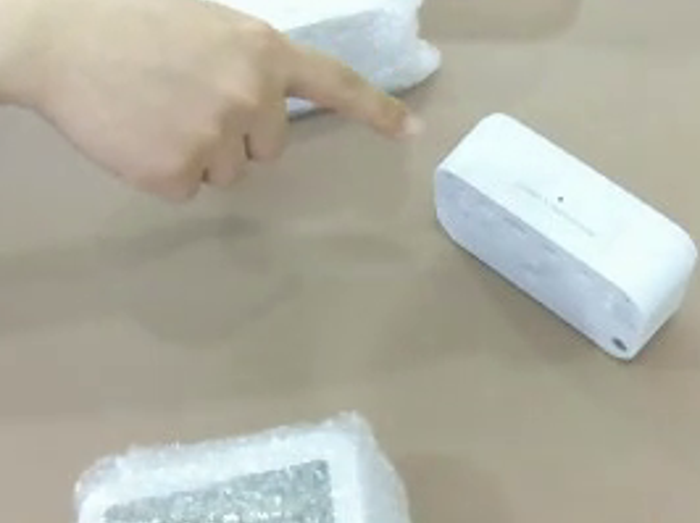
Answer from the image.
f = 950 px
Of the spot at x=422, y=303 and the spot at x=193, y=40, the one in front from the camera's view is the spot at x=193, y=40.
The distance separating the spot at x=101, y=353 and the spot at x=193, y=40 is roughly 214 mm.
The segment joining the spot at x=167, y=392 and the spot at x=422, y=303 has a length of 147 mm.
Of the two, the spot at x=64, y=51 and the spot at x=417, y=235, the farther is the spot at x=417, y=235.
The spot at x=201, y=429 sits 492 mm from the camera.
